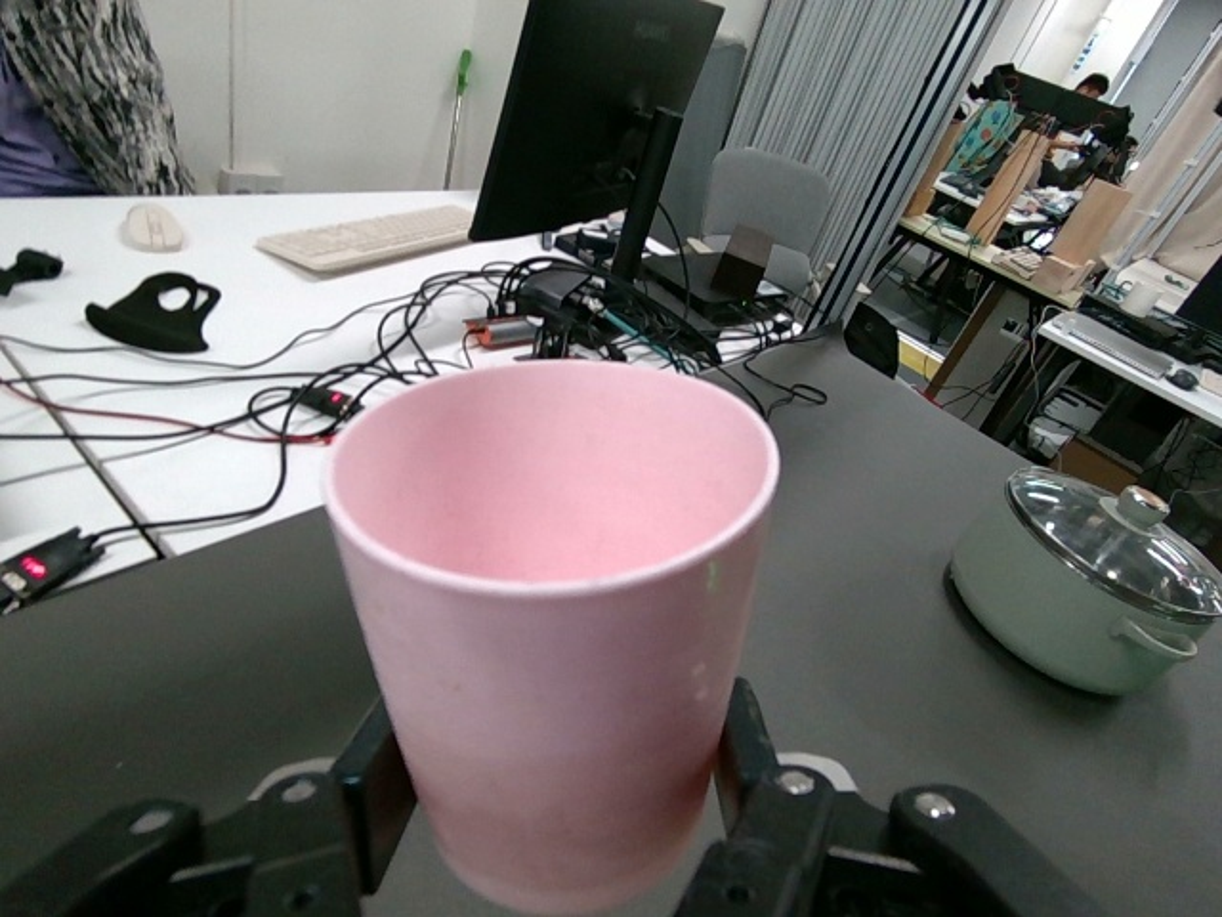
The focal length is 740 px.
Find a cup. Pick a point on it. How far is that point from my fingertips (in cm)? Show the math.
Where the fingertips would meet: at (570, 746), depth ≈ 16.4 cm
Cup: at (556, 593), depth ≈ 8.8 cm
Forward = object depth - fingertip depth = 8.8 - 16.4 = -7.6 cm
Right of the fingertips ≈ 0.3 cm
Down from the fingertips ≈ -4.7 cm
Straight-line distance = √(forward² + right² + down²) = √((-7.6)² + 0.3² + (-4.7)²) = 8.9 cm
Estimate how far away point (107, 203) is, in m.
1.017
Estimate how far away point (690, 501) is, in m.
0.145
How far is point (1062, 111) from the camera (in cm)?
243.1
